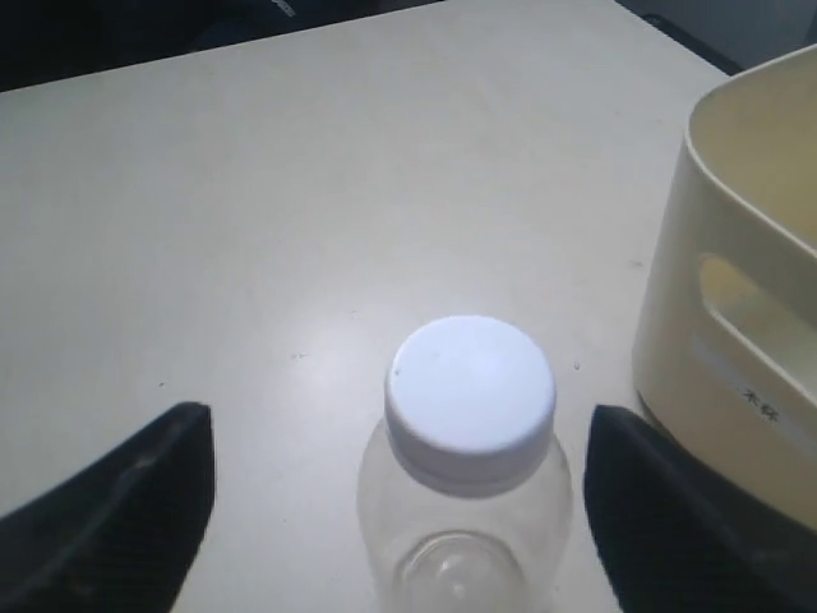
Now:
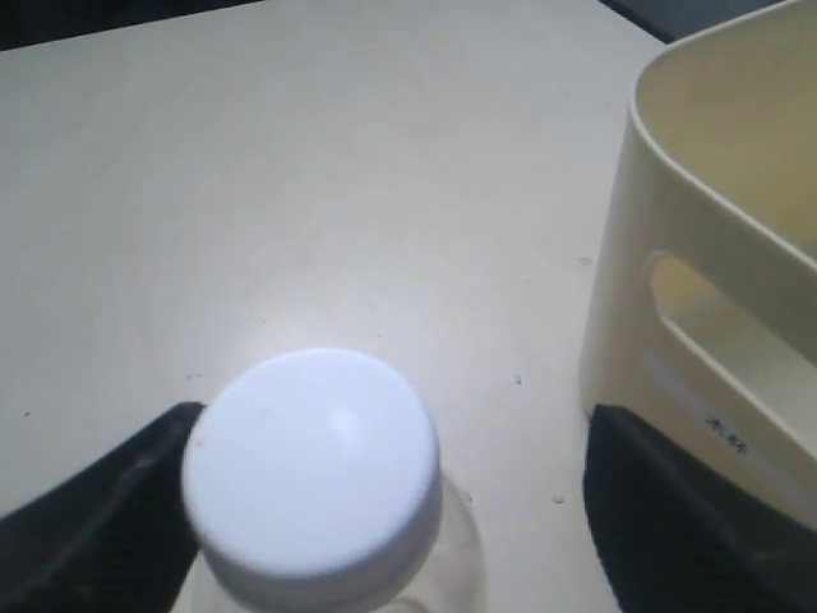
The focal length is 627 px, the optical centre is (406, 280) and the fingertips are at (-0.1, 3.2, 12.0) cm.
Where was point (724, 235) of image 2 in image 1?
[761, 241]
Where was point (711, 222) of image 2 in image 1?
[751, 230]
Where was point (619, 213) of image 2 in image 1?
[673, 222]
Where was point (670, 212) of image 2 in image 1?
[717, 222]
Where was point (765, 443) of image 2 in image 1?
[792, 410]
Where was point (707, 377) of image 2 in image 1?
[745, 356]
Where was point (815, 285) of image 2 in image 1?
out of view
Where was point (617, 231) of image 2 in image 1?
[670, 236]
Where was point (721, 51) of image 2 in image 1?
[767, 85]
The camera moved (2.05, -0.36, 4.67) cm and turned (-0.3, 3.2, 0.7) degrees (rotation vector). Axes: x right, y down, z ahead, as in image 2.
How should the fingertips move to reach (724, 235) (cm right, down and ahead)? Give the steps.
In image 1: (761, 241)
Lens distortion: small
With the camera's turn undone = (761, 241) rotated by (0.3, -3.2, -0.7) degrees = (716, 235)
Disparity in x = 716 - 724 = -8 px, too small to triangulate
Estimated depth ≈ 15.8 cm
Right of the camera = (x - centre x) × depth / focal length = (724 - 406) × 15.8 / 627 = 8.0 cm
Down from the camera = (y - centre y) × depth / focal length = (235 - 280) × 15.8 / 627 = -1.1 cm
Offset = (right, down, depth) - fingertips = (8.0, -1.1, 15.8) - (-0.1, 3.2, 12.0) = (8.1, -4.3, 3.8) cm
Would the fingertips close on that exact spot? no
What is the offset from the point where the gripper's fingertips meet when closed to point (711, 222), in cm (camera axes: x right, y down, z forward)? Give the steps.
In image 1: (751, 230)
Lens distortion: small
With the camera's turn undone = (751, 230) rotated by (0.3, -3.2, -0.7) degrees = (706, 224)
Disparity in x = 706 - 711 = -5 px, too small to triangulate
Estimated depth ≈ 16.0 cm
Right of the camera = (x - centre x) × depth / focal length = (711 - 406) × 16.0 / 627 = 7.8 cm
Down from the camera = (y - centre y) × depth / focal length = (222 - 280) × 16.0 / 627 = -1.5 cm
Offset = (right, down, depth) - fingertips = (7.8, -1.5, 16.0) - (-0.1, 3.2, 12.0) = (7.9, -4.7, 4.0) cm
Would the fingertips close on that exact spot? no
